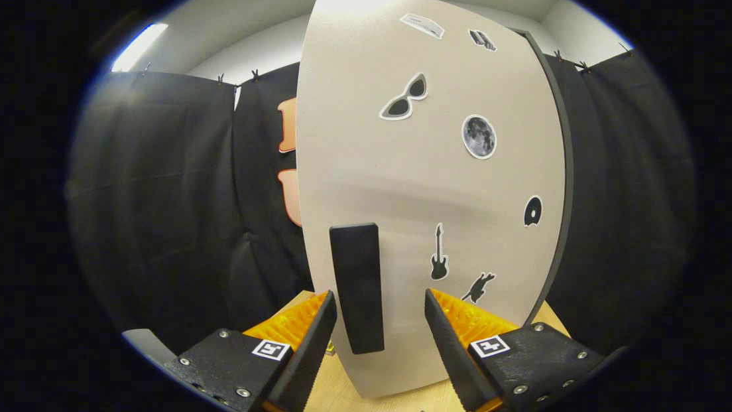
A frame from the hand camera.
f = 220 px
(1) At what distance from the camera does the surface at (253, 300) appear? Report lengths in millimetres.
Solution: about 854 millimetres
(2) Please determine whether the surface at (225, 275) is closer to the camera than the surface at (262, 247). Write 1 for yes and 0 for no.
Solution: 1
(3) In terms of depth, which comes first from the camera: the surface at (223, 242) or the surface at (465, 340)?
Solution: the surface at (465, 340)
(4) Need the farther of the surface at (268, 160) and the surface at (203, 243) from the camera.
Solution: the surface at (268, 160)
